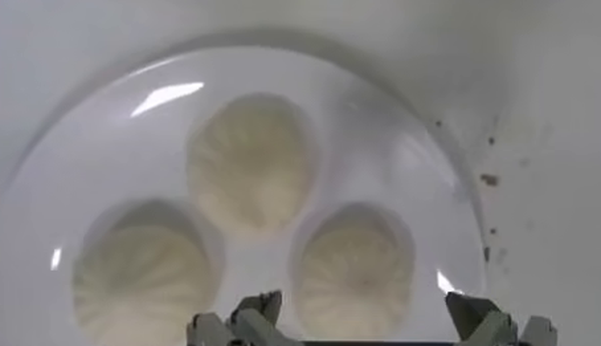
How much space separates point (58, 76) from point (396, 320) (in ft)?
0.925

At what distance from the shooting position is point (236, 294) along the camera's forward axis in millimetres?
296

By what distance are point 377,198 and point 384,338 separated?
0.101 metres

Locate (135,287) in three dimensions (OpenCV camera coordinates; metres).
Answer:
(-0.105, 0.074, 0.287)

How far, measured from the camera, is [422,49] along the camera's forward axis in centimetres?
31.9

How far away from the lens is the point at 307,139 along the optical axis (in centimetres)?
30.2

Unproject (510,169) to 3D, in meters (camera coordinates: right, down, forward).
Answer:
(0.160, -0.003, 0.317)

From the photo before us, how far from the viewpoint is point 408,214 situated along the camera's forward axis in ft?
0.990

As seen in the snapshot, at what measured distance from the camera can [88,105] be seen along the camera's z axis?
0.913 feet

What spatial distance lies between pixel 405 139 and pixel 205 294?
0.172m

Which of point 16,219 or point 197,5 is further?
point 197,5

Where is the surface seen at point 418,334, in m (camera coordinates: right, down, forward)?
(0.086, 0.117, 0.300)

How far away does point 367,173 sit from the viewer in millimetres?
303

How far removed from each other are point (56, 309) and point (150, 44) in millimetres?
182

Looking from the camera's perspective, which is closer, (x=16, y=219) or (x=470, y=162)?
(x=16, y=219)

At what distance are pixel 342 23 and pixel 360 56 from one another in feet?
0.089

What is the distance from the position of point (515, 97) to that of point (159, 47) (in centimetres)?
26.1

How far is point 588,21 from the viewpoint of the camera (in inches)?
12.90

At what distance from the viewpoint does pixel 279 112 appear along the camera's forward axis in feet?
0.984

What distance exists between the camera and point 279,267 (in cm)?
29.8
